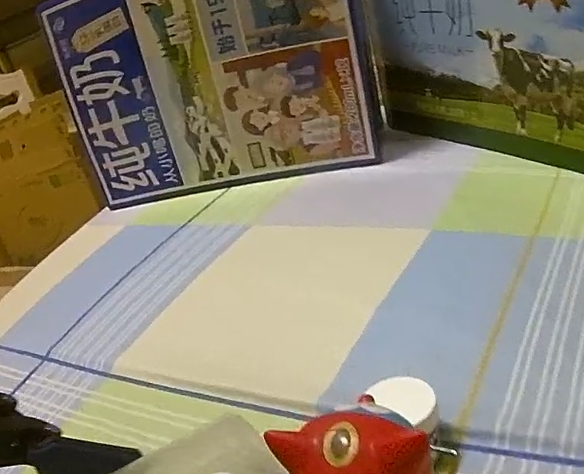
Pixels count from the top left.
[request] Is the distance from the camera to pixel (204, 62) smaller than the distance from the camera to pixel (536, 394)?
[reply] no
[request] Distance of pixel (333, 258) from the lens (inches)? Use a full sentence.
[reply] In camera coordinates, pixel (333, 258) has a depth of 15.0 in.
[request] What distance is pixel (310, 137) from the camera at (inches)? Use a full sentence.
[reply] The distance from the camera to pixel (310, 137) comes out to 19.8 in.
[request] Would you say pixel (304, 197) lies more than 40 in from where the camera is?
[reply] no
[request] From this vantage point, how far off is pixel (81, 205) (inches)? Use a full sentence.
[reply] The distance between the lens and pixel (81, 205) is 45.3 in.
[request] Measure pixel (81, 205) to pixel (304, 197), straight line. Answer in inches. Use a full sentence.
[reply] Going straight from pixel (81, 205) to pixel (304, 197) covers 32.0 in.
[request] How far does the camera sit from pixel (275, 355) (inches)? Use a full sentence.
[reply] From the viewpoint of this photo, pixel (275, 355) is 12.1 in away.
